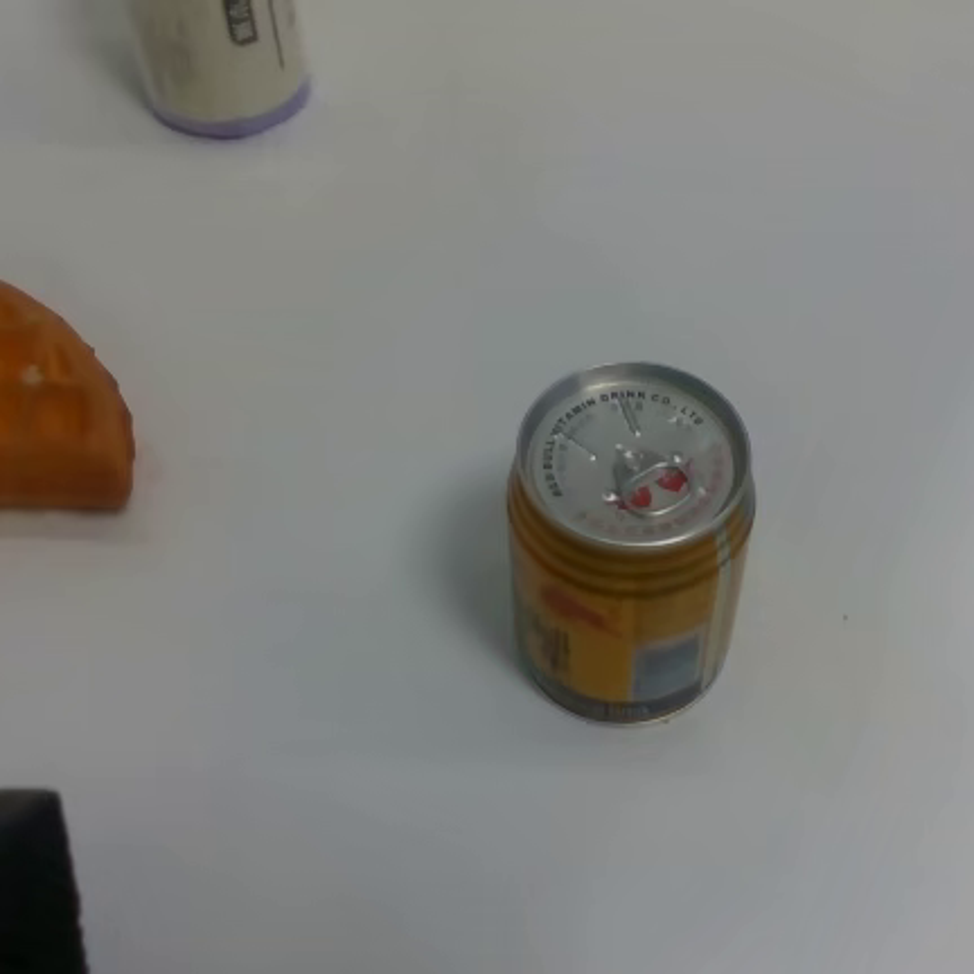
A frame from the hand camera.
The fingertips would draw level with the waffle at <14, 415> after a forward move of 30 centimetres.
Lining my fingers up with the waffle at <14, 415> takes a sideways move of 17 centimetres left.
